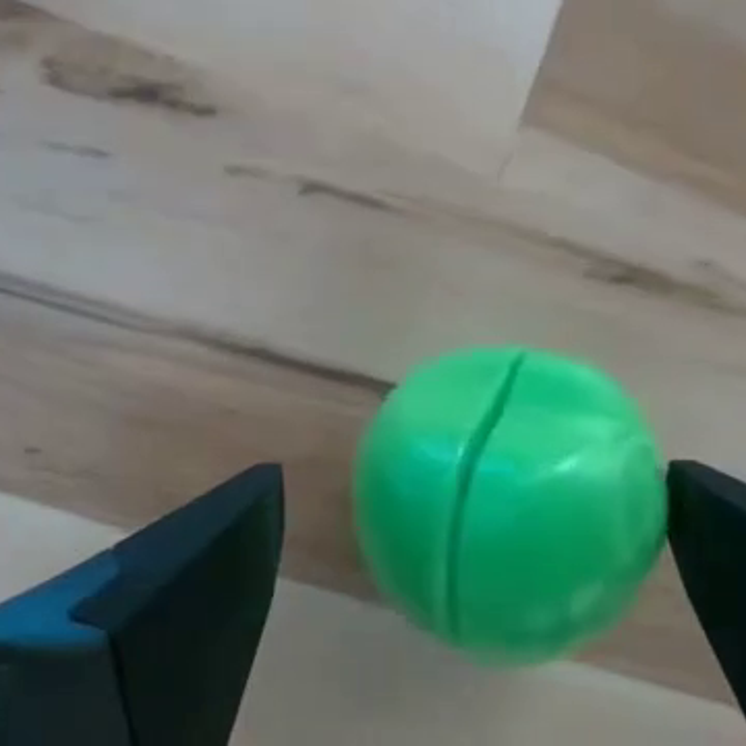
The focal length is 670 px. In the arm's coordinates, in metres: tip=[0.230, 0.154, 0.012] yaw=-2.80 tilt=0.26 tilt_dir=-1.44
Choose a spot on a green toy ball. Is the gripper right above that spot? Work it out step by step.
Green toy ball: pixel (510, 475)
Where the gripper would land: (476, 489)
Error right in the picture ≈ 0.002 m
Error up in the picture ≈ 0.006 m
Picture right, in the arm's axes = (cos(yaw), sin(yaw)) = (cos(-2.80), sin(-2.80)) = (-0.942, -0.335)
Picture up, in the arm's axes = (-sin(yaw), cos(yaw)) = (0.335, -0.942)
Move = error right · picture right + error up · picture up = 0.002 · (-0.942, -0.335) + 0.006 · (0.335, -0.942) = (0.000, -0.006) m
Goal = tip + move = (0.230, 0.154) + (0.000, -0.006) = (0.230, 0.148) m
Distance to move = √(0.000² + (-0.006)²) = 0.006 m
Lined up (within 0.02 m)? 0.006 < 0.02, so yes
